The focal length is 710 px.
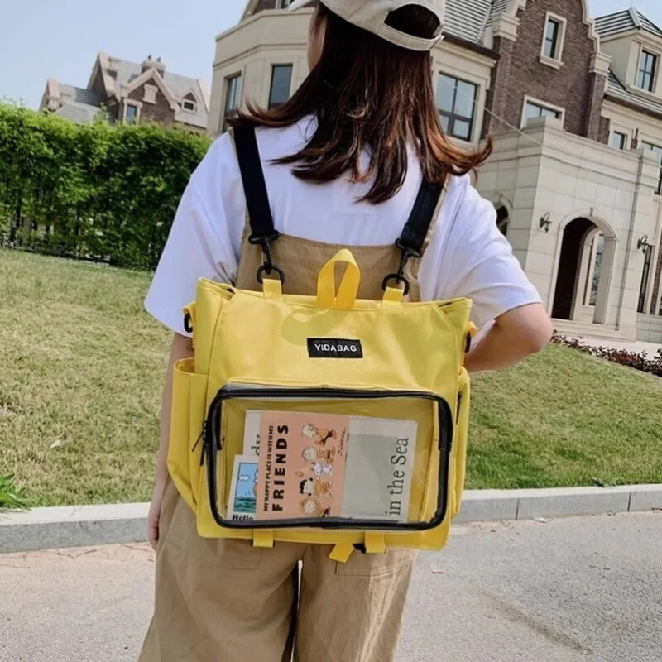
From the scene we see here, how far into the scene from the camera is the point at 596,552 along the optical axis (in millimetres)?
4652

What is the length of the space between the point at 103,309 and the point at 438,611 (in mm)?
5745

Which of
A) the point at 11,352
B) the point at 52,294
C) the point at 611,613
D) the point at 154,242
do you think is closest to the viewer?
the point at 611,613

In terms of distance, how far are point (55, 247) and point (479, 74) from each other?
1442 cm

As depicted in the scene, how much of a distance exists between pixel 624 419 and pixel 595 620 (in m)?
5.17

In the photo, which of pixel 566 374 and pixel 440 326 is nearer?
pixel 440 326

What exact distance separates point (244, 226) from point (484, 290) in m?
0.50

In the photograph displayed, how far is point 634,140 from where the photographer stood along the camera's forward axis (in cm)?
2623

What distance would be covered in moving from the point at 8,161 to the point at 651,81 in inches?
971

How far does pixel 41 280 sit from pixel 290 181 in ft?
26.9

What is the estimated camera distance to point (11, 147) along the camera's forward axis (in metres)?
12.2

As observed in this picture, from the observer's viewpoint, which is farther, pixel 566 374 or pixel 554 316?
pixel 554 316

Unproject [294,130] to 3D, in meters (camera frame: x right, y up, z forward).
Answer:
(-0.07, 0.40, 1.43)

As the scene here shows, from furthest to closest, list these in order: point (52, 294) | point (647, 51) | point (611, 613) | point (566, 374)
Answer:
point (647, 51)
point (566, 374)
point (52, 294)
point (611, 613)

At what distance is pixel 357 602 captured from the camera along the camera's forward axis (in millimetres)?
1413

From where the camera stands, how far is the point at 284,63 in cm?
1958

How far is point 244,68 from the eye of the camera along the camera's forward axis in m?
20.7

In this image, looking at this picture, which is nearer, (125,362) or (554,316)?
(125,362)

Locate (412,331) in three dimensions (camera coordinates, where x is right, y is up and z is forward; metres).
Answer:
(0.15, 0.00, 1.31)

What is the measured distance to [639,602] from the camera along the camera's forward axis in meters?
3.86

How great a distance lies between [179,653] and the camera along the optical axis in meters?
1.38

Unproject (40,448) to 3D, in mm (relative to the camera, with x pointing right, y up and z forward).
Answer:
(-1837, -745, 4500)

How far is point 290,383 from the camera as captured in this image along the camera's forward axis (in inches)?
48.6
